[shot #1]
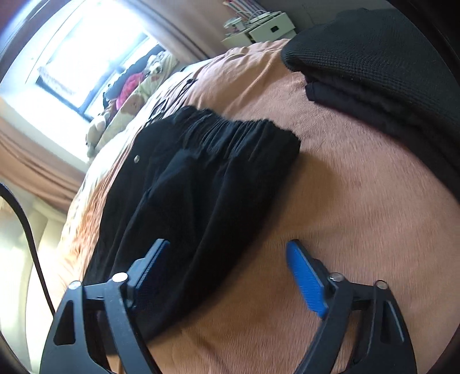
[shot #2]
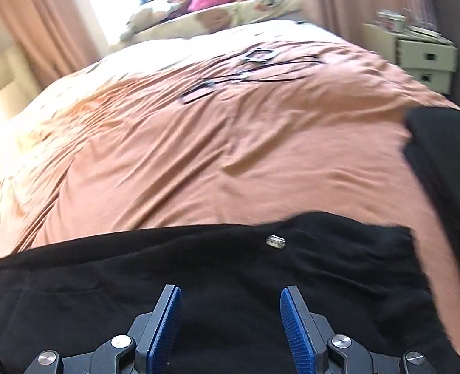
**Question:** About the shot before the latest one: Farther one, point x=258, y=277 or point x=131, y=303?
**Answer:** point x=258, y=277

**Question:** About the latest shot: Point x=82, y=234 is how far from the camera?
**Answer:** about 15.2 in

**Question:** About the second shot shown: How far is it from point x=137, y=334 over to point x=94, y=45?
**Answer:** about 71.3 in

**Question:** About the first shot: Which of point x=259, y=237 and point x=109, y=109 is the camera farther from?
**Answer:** point x=109, y=109

